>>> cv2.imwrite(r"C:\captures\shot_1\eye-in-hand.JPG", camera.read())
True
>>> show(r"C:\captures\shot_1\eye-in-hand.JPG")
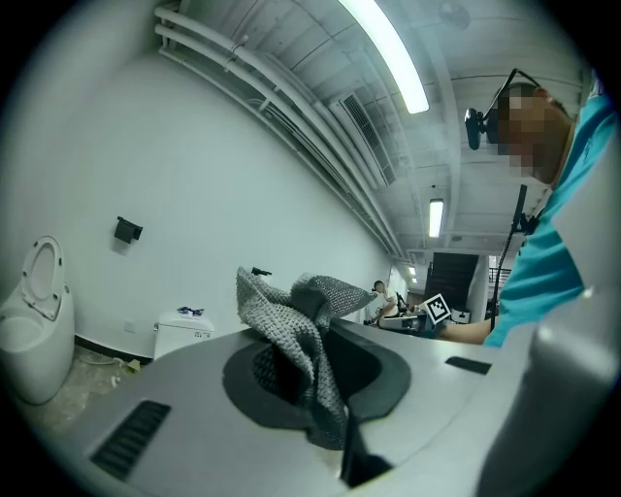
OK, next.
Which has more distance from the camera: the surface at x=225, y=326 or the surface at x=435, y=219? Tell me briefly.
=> The surface at x=435, y=219 is the more distant one.
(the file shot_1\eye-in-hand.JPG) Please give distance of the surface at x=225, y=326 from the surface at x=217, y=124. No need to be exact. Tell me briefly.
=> Looks like 180 cm.
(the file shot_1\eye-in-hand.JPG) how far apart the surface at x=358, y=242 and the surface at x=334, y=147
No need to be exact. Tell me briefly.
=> Just about 176 cm.
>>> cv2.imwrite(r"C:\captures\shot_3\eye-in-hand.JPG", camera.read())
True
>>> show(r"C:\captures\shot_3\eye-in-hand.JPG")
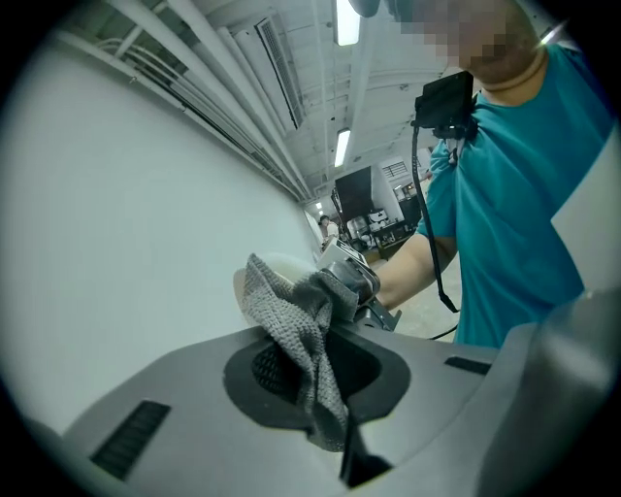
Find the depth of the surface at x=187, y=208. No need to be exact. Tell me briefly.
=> About 61 cm from the camera.
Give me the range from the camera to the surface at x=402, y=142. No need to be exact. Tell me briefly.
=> About 268 cm from the camera.
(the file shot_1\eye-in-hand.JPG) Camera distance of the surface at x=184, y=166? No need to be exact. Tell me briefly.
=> Roughly 82 cm.
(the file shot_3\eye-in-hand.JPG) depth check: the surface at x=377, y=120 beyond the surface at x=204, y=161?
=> Yes
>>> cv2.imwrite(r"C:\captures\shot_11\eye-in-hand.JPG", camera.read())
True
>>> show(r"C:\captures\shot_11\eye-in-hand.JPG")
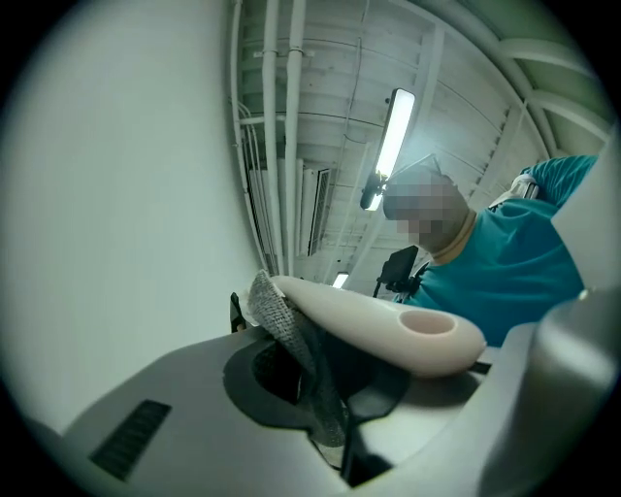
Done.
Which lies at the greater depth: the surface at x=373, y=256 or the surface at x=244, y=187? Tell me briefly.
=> It would be the surface at x=373, y=256.
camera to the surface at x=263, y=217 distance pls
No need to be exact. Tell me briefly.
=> Estimated at 158 cm.
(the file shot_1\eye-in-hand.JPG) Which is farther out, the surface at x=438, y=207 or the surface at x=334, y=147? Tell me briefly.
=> the surface at x=438, y=207
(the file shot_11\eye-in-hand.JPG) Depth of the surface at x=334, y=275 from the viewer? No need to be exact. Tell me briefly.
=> About 287 cm.
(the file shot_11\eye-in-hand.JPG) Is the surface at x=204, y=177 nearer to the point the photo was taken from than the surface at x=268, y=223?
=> Yes
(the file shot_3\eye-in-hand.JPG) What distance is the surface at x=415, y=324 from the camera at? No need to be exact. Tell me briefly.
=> The surface at x=415, y=324 sits about 137 cm away.
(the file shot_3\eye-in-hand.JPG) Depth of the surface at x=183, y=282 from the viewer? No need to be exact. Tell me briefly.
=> 47 cm, roughly.
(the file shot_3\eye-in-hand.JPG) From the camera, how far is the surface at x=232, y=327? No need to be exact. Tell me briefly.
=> About 61 cm from the camera.
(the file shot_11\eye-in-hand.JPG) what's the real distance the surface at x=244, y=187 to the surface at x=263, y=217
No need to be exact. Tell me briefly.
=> roughly 46 cm
